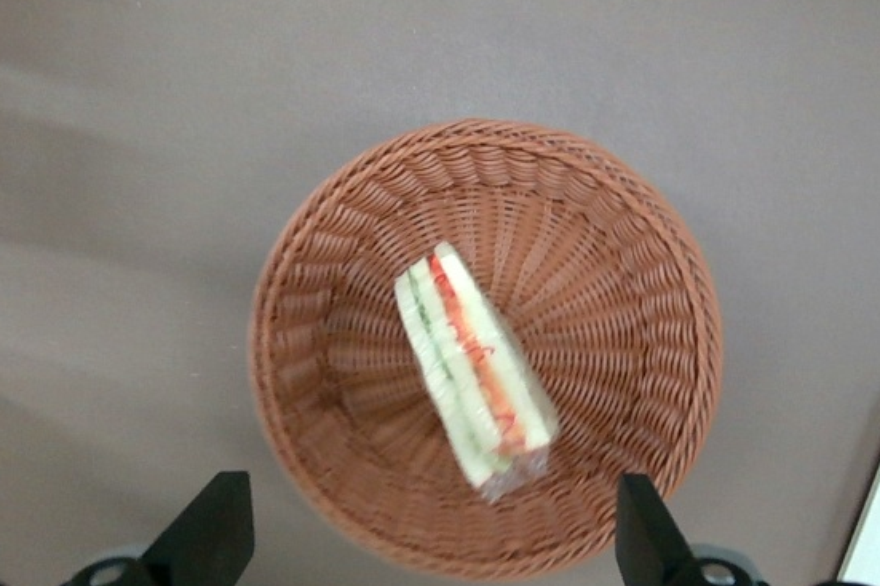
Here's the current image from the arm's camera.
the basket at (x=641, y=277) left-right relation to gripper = right
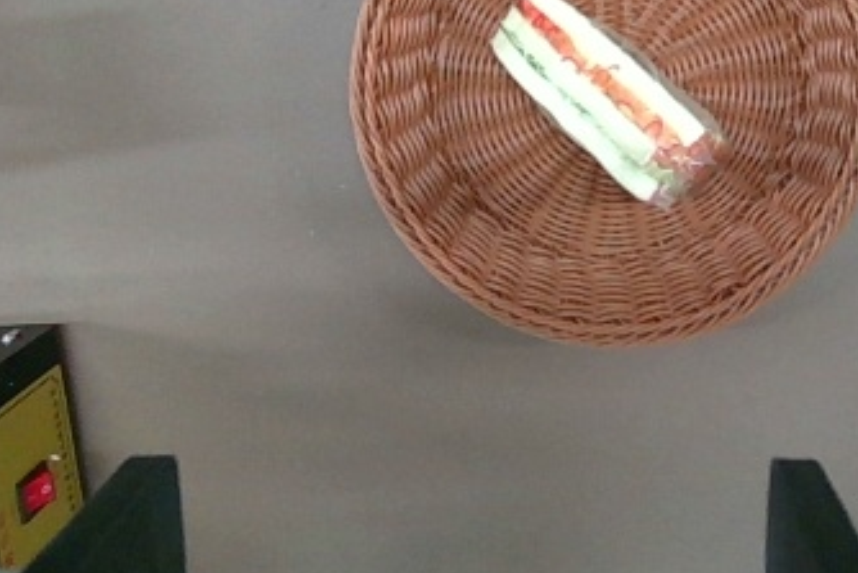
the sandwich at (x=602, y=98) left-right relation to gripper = right
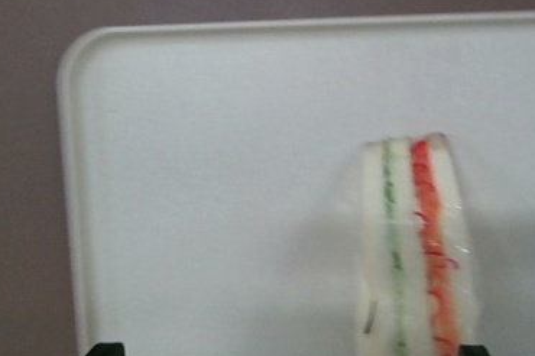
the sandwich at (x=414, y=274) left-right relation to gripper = right
